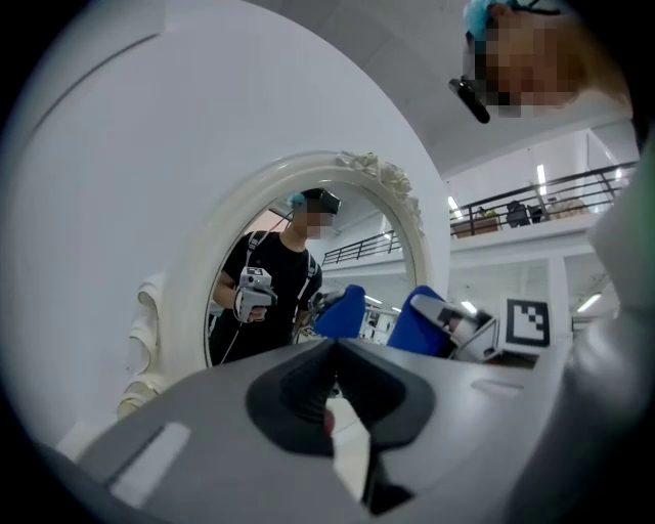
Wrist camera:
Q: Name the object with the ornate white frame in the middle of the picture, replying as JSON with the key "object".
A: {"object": "mirror"}
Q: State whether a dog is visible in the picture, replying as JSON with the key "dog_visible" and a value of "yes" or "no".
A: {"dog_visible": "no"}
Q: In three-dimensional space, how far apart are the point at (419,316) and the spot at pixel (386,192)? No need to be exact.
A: About 28 cm
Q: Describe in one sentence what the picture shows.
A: A fisheye view from a gripper shows its dark jaws at the bottom, an ornate white-framed round mirror reflecting a person in a black shirt holding a device, and a bright indoor space with a railed upper level.
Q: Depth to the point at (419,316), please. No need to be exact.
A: About 20 cm
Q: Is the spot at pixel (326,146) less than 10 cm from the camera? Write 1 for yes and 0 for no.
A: 0
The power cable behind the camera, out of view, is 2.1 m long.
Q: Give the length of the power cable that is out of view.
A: 2.1 m
